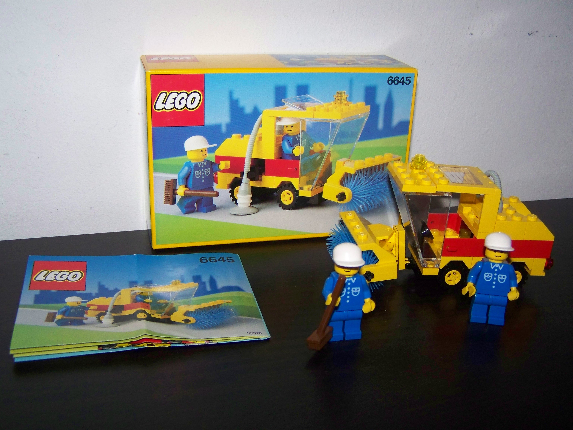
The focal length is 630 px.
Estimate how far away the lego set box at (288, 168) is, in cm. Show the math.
Edges: (147, 151), (409, 151)
Physical size across the view ≈ 14.5 cm
Size in the image = 409 - 147 = 262 px
Depth = focal length * physical size / size in the image = 630 * 14.5 / 262 = 34.9 cm
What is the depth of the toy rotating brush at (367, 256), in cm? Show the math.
Edges: (329, 232), (383, 284)
Physical size across the view ≈ 3.7 cm
Size in the image = sqrt((383 - 329)^2 + (284 - 232)^2) = 75 px
Depth = focal length * physical size / size in the image = 630 * 3.7 / 75 = 31.1 cm
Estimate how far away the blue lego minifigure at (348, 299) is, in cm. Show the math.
Edges: (339, 243), (356, 339)
Physical size across the view ≈ 3.9 cm
Size in the image = sqrt((356 - 339)^2 + (339 - 243)^2) = 97 px
Depth = focal length * physical size / size in the image = 630 * 3.9 / 97 = 25.3 cm
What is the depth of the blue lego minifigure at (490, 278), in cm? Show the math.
Edges: (506, 233), (471, 322)
Physical size across the view ≈ 4.2 cm
Size in the image = sqrt((506 - 471)^2 + (322 - 233)^2) = 96 px
Depth = focal length * physical size / size in the image = 630 * 4.2 / 96 = 27.6 cm
